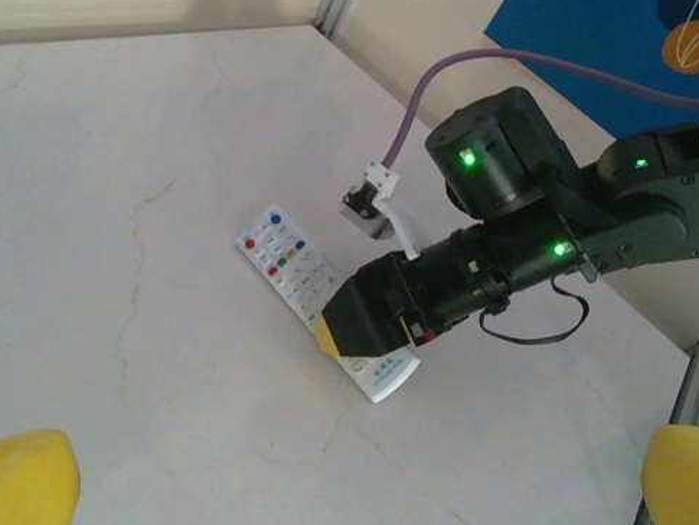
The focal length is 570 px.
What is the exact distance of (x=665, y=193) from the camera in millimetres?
321

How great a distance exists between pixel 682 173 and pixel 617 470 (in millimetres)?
314

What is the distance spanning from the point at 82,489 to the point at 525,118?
33.0cm

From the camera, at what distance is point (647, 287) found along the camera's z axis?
773 millimetres

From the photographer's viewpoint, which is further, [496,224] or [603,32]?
[603,32]

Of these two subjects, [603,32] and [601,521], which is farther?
[603,32]

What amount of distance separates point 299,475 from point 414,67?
0.672m

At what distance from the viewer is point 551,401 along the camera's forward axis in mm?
536

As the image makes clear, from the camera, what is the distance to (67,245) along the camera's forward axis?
421 millimetres

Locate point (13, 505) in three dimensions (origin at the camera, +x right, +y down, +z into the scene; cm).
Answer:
(-4.7, 3.4, 8.0)

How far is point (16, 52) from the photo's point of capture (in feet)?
1.779

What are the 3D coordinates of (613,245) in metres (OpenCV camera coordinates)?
(0.159, -0.010, 0.340)

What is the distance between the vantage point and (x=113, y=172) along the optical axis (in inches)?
19.34

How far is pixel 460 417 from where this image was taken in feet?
1.555

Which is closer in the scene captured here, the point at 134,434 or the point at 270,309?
the point at 134,434

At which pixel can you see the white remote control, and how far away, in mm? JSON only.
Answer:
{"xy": [278, 253], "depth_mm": 491}

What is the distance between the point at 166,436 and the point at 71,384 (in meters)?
0.068

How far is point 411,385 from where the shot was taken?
0.475 metres
